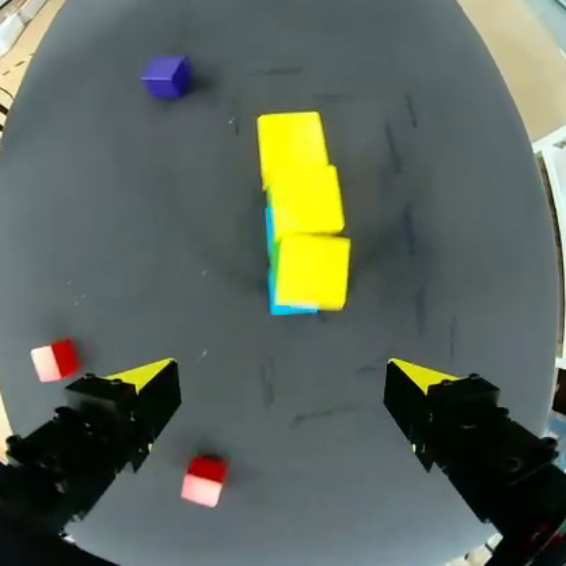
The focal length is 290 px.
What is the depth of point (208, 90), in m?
0.218
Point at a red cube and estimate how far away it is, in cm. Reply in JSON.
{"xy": [206, 473], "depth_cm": 17.8}
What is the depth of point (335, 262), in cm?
12.6
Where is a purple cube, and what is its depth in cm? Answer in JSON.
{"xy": [167, 75], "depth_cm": 18.6}
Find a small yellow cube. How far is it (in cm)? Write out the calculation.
Location: (303, 192)
Opposite edges: (270, 205), (339, 197)
Size in the image = sqrt((339 - 270)^2 + (205 - 197)^2) = 69 px
Physical size ≈ 3.1 cm
Distance from the camera = focal length * physical size / size in the image = 290 * 3.1 / 69 = 13.0 cm
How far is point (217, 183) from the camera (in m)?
0.213
